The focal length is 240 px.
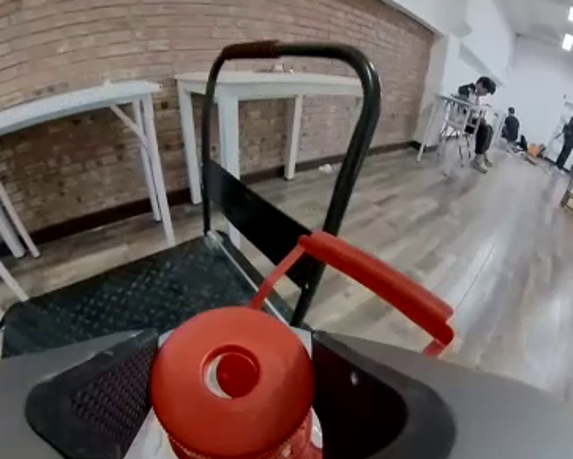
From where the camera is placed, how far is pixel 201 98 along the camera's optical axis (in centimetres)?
110.6

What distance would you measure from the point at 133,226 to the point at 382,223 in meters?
1.483

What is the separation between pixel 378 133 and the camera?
2343mm

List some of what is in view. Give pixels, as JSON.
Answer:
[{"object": "cap", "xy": [231, 384]}, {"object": "brick wall", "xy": [32, 38]}]

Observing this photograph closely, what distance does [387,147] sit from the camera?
2583 mm

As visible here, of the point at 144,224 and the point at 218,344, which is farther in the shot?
the point at 144,224

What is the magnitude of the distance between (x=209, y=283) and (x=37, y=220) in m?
1.082

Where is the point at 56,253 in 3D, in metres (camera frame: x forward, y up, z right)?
(0.883, -0.141, -1.194)

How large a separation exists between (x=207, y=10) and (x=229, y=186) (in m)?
1.046

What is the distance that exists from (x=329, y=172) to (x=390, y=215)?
2.098 ft

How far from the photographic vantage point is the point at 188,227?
3.997 feet

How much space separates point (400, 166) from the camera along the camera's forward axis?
2.327 metres

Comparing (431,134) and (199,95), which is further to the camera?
(431,134)

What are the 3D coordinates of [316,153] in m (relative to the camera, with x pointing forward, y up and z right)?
(1.932, 0.617, 0.258)

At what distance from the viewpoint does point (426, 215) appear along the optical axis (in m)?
1.639

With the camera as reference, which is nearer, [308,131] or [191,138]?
[191,138]

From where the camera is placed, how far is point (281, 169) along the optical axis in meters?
1.767

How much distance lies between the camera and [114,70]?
2.523ft
